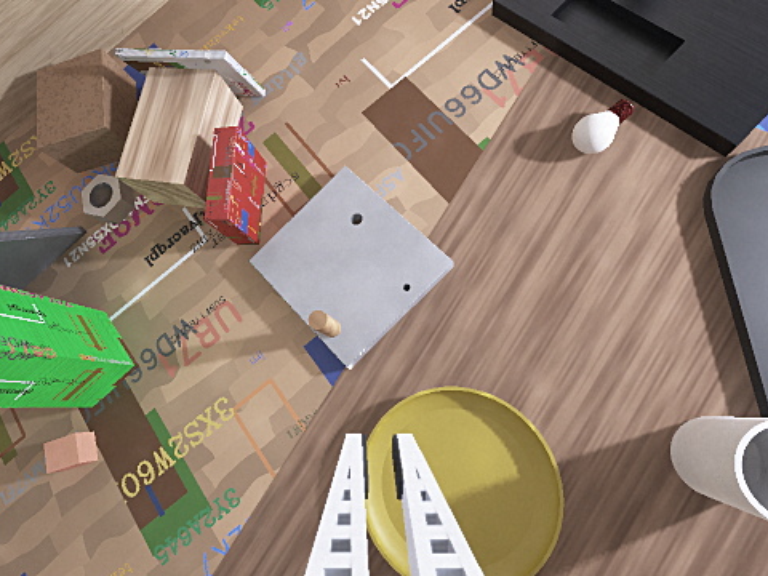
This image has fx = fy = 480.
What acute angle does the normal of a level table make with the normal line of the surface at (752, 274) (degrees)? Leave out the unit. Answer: 0
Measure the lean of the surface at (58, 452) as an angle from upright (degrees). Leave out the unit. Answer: 90
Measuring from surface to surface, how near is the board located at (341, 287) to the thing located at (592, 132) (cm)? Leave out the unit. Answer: 12
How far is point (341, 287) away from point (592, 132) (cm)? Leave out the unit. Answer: 21
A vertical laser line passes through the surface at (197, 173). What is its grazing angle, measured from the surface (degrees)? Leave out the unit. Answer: 0
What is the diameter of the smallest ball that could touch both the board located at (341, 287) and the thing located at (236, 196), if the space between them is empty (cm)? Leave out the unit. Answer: 1
